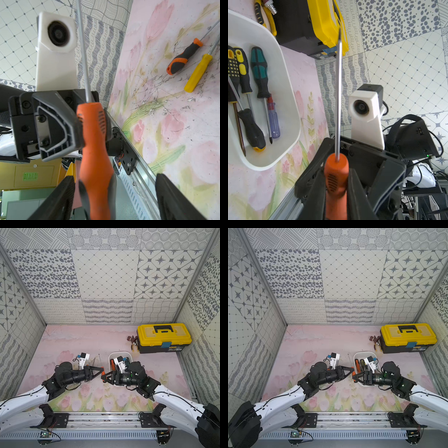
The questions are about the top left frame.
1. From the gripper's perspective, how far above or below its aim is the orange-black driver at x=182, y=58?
5.9 cm up
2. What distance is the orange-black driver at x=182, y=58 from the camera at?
About 26.5 cm
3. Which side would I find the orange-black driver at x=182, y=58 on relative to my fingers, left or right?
Right
